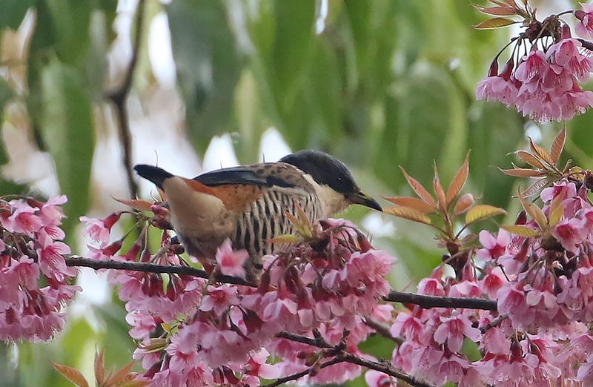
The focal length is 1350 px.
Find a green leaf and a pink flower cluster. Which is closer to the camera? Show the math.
Green leaf: pixel (68, 135), depth ~ 119.2 cm
Pink flower cluster: pixel (248, 314), depth ~ 85.9 cm
Comparison: 85.9 < 119.2
Closer: pink flower cluster
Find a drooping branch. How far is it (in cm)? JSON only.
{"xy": [235, 279], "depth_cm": 89.2}
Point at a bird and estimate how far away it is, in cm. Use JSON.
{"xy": [254, 203], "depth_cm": 105.2}
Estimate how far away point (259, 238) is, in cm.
102.8
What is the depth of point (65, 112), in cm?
120.2
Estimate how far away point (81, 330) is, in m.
1.355
